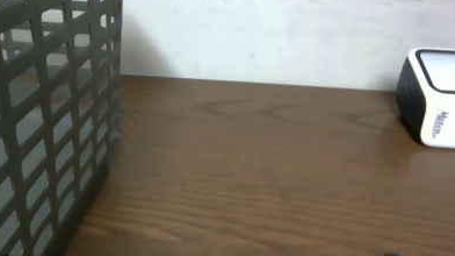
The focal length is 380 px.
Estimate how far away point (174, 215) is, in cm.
34.8
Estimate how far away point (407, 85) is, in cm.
49.0
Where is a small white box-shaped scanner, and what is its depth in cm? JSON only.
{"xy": [450, 108], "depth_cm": 43.5}
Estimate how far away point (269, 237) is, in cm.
32.9
